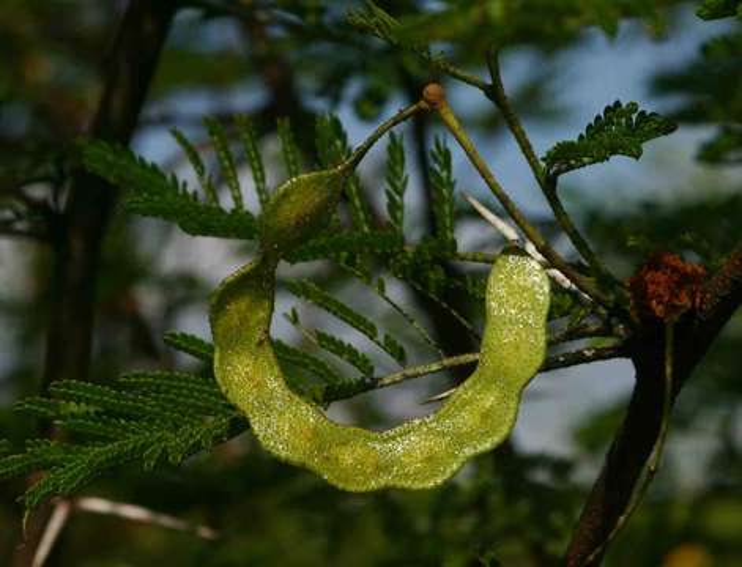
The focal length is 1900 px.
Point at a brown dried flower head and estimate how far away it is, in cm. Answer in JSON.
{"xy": [667, 287], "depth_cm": 35.8}
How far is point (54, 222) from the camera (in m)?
0.524
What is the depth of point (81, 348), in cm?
51.6
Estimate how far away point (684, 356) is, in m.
0.364
